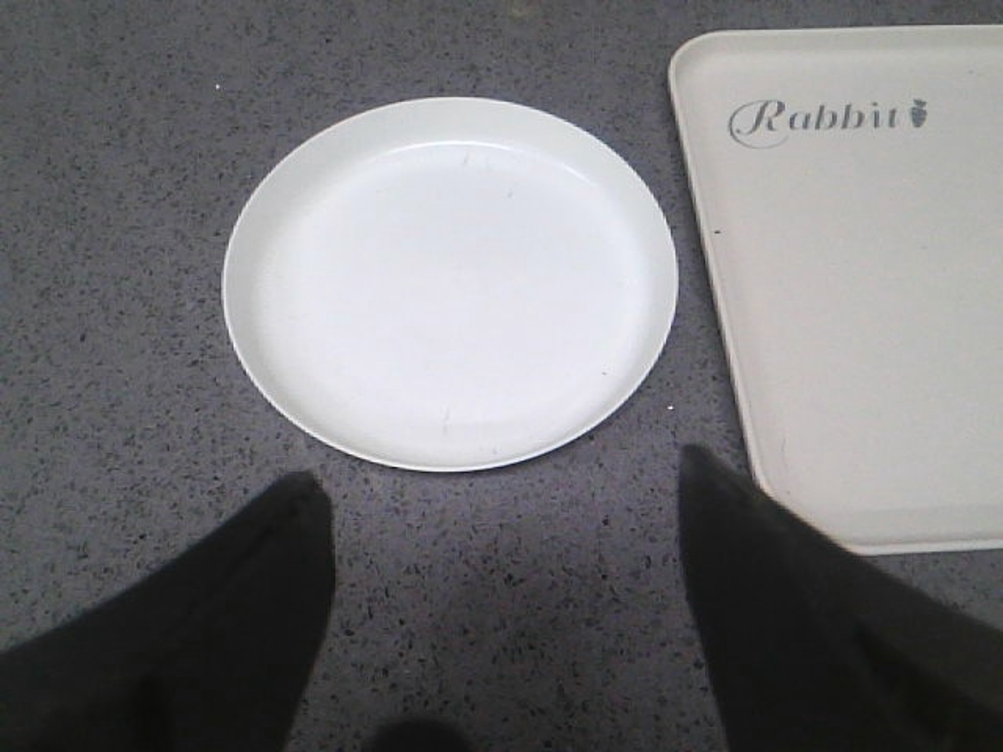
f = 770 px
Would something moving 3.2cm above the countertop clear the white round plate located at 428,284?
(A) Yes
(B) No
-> (A)
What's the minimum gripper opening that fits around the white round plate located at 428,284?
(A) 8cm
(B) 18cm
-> (B)
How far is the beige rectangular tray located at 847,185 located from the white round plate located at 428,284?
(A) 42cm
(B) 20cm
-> (B)
